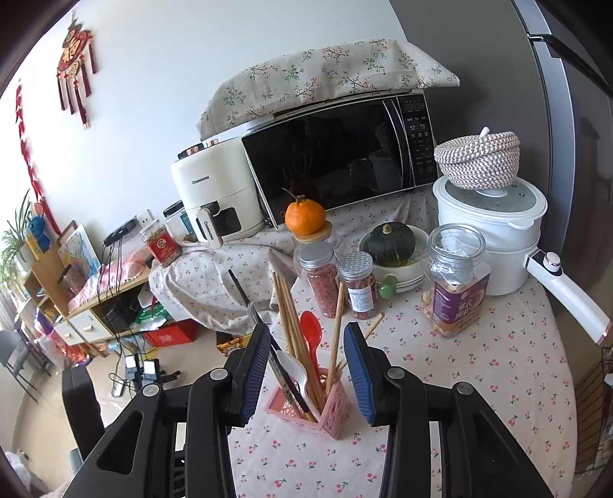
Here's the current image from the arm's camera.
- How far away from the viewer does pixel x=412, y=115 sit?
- Estimated at 17 in.
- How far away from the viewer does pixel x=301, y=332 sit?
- Estimated at 11 in.
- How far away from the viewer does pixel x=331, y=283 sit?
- Estimated at 16 in.
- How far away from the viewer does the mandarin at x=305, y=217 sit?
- Estimated at 18 in.
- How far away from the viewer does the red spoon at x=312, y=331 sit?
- Estimated at 10 in.
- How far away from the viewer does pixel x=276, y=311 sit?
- Estimated at 29 in.
